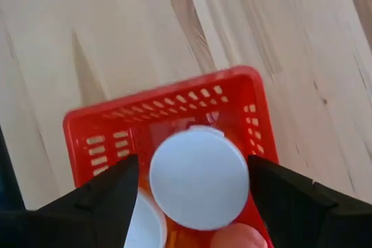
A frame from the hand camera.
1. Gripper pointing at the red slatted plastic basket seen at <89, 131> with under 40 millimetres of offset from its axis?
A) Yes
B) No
B
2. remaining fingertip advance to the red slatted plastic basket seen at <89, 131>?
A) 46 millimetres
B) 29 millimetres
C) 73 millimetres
A
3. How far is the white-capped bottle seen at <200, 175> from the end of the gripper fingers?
16 millimetres.
